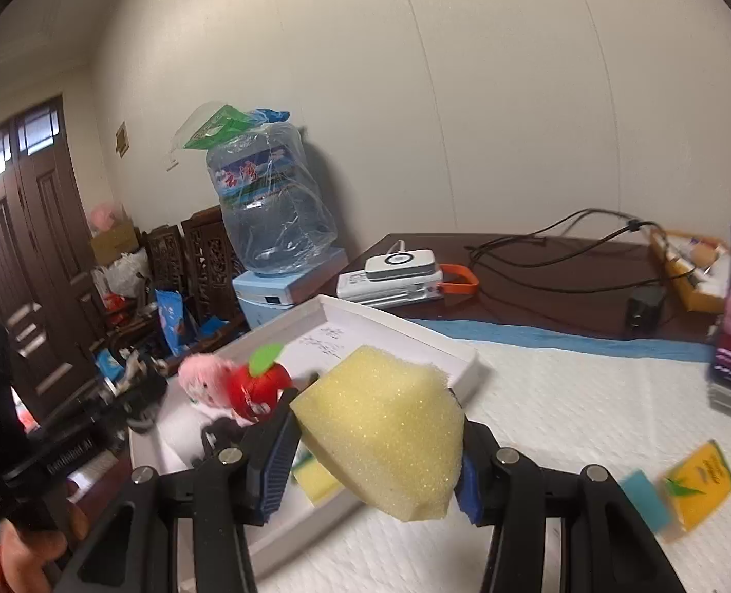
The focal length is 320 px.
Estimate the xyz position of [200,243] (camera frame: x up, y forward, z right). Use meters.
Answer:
(0.246, 1.272, -0.741)

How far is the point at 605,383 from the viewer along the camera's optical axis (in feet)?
0.75

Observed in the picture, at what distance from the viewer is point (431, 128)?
2.101ft

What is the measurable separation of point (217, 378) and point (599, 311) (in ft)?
1.51

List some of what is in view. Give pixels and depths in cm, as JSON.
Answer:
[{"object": "yellow sponge", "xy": [386, 428], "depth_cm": 8.3}]

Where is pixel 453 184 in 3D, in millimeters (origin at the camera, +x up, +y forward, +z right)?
(261, 685, 203)

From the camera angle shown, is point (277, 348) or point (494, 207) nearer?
point (277, 348)

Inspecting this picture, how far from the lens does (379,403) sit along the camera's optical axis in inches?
3.54

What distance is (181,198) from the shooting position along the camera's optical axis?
1356 millimetres

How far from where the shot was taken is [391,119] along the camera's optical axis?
677mm

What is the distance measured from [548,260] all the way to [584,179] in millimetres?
231

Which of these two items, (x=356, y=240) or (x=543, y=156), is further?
(x=356, y=240)

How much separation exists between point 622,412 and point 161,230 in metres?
1.95

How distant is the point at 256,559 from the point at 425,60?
32.96 inches

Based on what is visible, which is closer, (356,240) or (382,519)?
(382,519)

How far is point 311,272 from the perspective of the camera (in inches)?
31.56

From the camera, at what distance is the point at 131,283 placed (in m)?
1.58

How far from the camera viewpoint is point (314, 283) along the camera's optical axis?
819 millimetres
